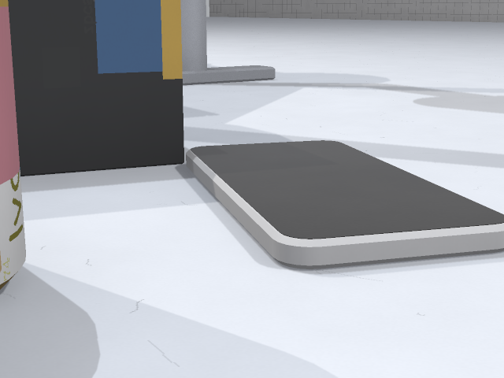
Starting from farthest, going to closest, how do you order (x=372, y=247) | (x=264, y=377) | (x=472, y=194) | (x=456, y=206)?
(x=472, y=194)
(x=456, y=206)
(x=372, y=247)
(x=264, y=377)

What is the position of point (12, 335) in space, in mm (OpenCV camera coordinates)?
(-50, 31, 164)

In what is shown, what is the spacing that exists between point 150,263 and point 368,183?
0.296 feet

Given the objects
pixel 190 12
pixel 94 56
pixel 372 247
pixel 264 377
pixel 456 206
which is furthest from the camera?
pixel 190 12

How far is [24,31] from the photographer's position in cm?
30.6

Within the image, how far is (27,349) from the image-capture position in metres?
0.157

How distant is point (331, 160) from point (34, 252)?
13.0 centimetres

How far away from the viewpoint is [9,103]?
0.179 m

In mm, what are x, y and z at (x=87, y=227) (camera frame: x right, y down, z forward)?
(-51, 12, 244)

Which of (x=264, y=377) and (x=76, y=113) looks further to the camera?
(x=76, y=113)

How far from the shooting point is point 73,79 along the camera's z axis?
0.317 metres

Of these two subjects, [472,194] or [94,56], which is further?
[94,56]

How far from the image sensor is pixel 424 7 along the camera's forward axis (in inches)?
140.97

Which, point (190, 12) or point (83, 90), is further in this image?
point (190, 12)

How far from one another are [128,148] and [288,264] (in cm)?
14.5

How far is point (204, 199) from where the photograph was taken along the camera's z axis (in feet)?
0.915

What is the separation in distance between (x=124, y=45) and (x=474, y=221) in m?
0.168

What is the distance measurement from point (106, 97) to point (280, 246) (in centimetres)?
14.5

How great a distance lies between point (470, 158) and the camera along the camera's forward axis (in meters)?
0.352

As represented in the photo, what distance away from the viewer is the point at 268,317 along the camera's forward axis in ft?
0.567

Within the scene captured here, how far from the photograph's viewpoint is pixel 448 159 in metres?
0.350

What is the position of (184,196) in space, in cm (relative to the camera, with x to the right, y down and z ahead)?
(-2.4, 0.3, 28.4)

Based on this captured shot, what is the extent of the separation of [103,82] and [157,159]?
1.58 inches
